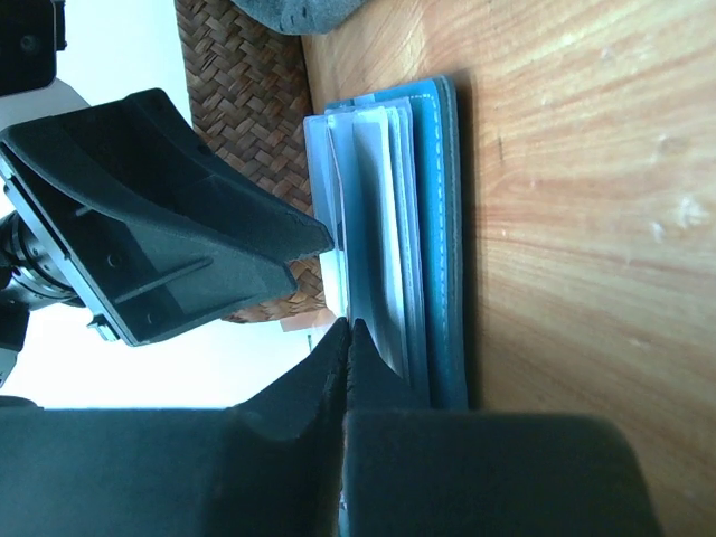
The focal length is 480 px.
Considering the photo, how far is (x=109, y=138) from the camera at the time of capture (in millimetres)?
223

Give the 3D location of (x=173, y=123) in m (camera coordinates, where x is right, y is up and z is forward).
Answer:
(-0.090, 0.071, 0.237)

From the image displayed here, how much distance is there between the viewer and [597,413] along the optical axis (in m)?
0.066

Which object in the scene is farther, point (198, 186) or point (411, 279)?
point (198, 186)

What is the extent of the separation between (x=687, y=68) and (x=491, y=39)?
4.1 centimetres

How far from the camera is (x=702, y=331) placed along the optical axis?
47mm

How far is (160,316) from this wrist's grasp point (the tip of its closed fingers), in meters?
0.106

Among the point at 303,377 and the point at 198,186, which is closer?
the point at 303,377

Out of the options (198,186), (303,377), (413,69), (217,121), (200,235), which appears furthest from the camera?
(217,121)

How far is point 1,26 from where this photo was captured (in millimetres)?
191

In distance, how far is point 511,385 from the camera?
0.299 ft

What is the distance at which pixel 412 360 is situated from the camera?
11.5 cm

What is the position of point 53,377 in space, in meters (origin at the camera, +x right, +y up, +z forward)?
(-0.542, -0.194, 0.861)

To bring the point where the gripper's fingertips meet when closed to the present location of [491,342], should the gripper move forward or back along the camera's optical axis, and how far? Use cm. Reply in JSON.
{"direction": "back", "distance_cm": 5.2}

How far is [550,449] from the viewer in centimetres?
3.2

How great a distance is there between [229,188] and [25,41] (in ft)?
0.332

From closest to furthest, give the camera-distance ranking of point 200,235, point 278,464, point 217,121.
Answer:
point 278,464
point 200,235
point 217,121

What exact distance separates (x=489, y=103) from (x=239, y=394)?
927 millimetres

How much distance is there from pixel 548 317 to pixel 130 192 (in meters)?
0.175

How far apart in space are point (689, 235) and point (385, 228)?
82 millimetres

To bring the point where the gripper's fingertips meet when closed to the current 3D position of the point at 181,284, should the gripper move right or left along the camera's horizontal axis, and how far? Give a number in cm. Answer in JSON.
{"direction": "left", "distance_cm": 7.2}

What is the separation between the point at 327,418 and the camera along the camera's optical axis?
0.242 ft

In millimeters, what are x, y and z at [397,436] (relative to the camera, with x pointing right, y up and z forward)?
(3, -11, 32)

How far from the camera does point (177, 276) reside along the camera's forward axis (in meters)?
0.199

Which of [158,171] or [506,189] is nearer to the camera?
[506,189]

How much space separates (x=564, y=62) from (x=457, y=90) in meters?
0.036

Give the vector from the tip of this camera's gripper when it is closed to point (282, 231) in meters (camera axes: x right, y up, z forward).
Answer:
(-0.033, 0.036, 0.077)
